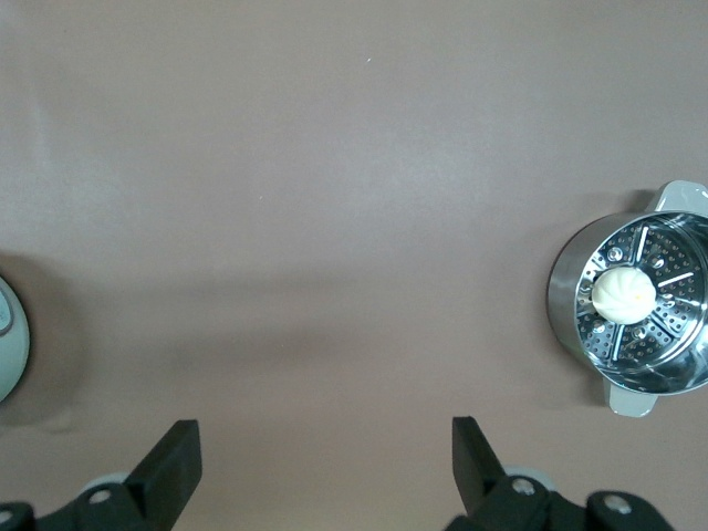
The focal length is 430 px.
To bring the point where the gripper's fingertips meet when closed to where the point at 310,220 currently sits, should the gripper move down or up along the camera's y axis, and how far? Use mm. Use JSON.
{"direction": "up", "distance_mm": 125}

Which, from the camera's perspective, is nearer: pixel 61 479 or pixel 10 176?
pixel 10 176

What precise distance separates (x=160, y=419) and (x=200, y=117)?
1.452 feet

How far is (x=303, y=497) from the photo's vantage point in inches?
25.62

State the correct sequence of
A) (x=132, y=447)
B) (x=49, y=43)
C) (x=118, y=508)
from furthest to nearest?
(x=132, y=447)
(x=49, y=43)
(x=118, y=508)

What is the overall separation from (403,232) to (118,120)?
1.377ft

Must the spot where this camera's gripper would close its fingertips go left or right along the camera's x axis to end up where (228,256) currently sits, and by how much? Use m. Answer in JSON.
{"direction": "left", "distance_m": 0.170}

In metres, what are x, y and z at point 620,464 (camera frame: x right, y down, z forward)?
(0.400, 0.299, 0.644)

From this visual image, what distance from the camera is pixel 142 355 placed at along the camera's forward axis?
622 millimetres

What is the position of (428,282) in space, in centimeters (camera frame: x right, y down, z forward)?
(10.2, 2.2, 60.9)

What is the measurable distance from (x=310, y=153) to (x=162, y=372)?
384mm

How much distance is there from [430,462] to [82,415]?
527 millimetres

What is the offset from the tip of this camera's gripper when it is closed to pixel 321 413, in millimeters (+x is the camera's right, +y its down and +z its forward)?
(-42, 157, 470)

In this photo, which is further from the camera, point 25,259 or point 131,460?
point 131,460

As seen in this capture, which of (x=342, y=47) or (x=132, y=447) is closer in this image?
(x=342, y=47)

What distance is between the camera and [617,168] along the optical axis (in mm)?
589

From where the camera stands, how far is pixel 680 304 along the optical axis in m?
0.60

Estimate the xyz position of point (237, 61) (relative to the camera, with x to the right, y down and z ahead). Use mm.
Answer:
(-161, -277, 571)

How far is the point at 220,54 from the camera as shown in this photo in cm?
57.0

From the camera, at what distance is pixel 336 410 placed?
0.63 meters

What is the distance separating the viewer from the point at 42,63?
0.57 meters

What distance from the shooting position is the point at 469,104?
22.77 inches

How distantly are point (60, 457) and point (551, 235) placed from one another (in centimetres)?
79.7

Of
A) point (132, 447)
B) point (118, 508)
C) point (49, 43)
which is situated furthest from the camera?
point (132, 447)

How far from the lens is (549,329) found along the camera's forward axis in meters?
0.62

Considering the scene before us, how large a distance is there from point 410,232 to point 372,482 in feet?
1.25

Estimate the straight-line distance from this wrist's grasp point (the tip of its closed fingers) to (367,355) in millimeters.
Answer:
465
